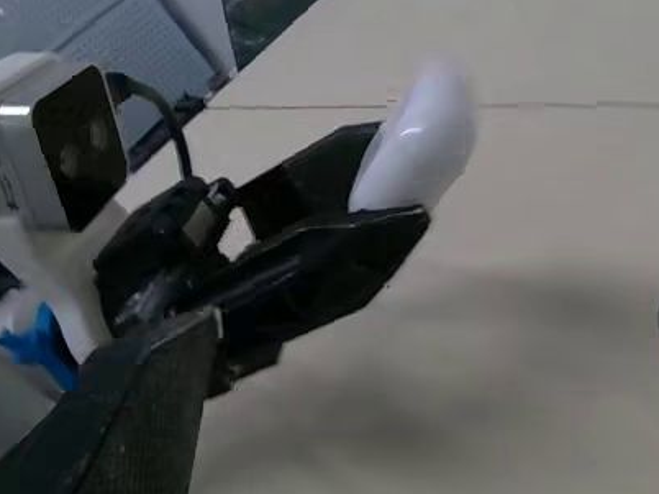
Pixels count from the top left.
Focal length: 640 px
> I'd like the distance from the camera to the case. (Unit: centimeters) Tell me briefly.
Looks like 16.3 centimetres.
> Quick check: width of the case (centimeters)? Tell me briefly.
Just about 2.6 centimetres.
